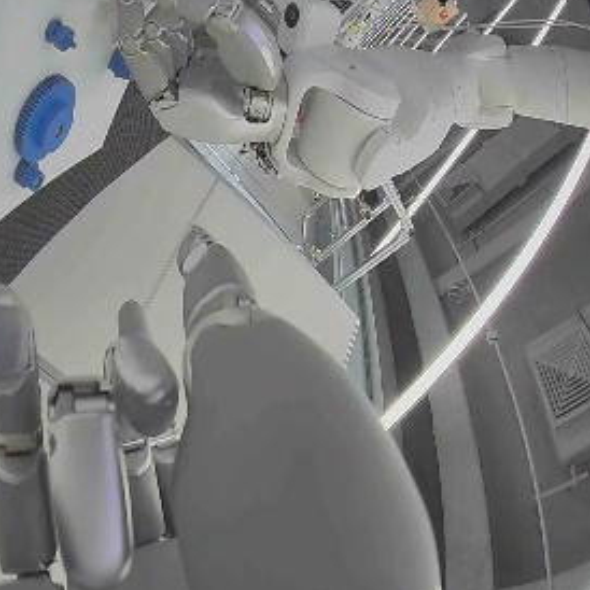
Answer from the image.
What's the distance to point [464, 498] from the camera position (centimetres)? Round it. Close to 203 cm.
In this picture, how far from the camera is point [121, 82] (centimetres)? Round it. Roughly 27 cm.
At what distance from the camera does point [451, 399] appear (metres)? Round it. The depth is 2.54 m.
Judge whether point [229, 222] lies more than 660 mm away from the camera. Yes.
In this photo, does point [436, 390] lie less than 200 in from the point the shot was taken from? Yes.
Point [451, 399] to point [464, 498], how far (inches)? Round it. That's roughly 29 in.
